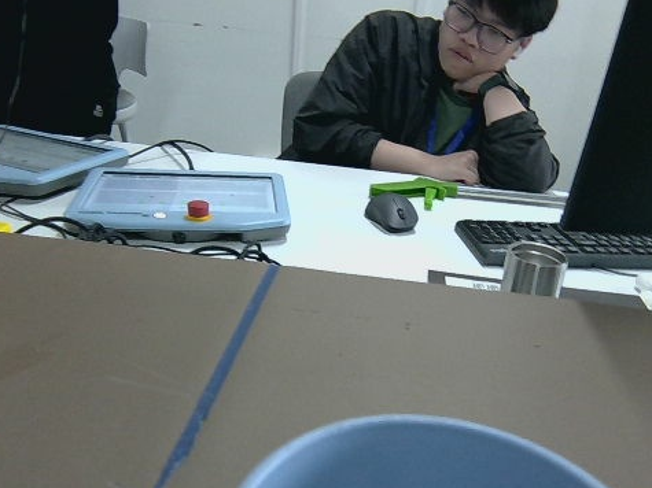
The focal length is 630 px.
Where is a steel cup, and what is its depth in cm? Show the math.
Position in the image: (534, 270)
Endpoints: (504, 264), (565, 273)
Size in the image = √((565 − 504)² + (273 − 264)²) = 62 px
Physical size ≈ 6.7 cm
Distance from the camera = focal length × physical size ÷ size in the image = 630 × 6.7 ÷ 62 = 68.1 cm
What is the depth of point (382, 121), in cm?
117.2
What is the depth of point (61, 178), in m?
0.913
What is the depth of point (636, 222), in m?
0.598
